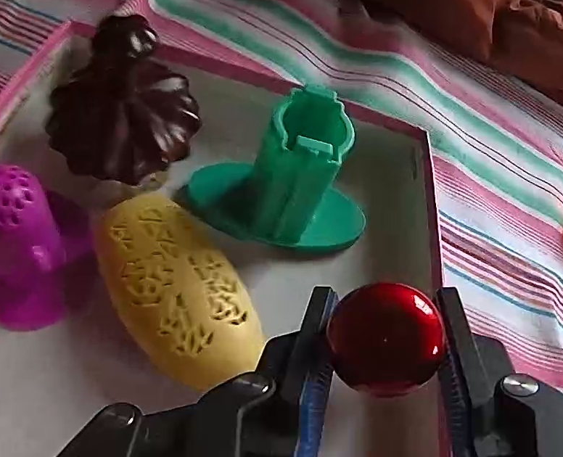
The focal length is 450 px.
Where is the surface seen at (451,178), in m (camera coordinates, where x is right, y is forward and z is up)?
(0.095, 0.236, 0.028)

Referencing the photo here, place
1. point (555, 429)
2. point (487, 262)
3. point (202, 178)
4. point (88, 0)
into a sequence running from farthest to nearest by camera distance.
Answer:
point (88, 0), point (487, 262), point (202, 178), point (555, 429)

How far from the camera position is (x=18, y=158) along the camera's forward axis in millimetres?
170

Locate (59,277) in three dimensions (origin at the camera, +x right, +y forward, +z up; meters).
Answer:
(-0.083, 0.151, -0.019)

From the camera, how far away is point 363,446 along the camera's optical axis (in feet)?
0.484

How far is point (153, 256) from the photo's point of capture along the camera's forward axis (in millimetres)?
139

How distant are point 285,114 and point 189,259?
0.058 meters

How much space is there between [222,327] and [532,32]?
326mm

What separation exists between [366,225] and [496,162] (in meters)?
0.123

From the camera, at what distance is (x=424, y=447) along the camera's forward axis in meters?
0.134

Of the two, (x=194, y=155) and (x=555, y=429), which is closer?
(x=555, y=429)

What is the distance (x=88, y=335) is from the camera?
0.146 metres

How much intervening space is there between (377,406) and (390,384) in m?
0.076

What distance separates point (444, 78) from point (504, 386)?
0.871ft

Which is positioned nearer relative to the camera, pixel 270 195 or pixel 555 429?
pixel 555 429

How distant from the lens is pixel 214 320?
134mm

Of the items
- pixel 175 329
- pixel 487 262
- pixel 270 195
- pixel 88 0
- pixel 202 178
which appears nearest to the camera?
pixel 175 329

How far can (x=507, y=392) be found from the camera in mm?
69

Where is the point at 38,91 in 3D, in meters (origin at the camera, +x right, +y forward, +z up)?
(-0.114, 0.176, 0.057)

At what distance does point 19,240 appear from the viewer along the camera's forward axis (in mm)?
123

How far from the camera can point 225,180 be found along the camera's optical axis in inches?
7.33

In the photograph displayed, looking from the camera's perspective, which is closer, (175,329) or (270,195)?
(175,329)

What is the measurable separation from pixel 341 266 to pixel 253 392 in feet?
0.369
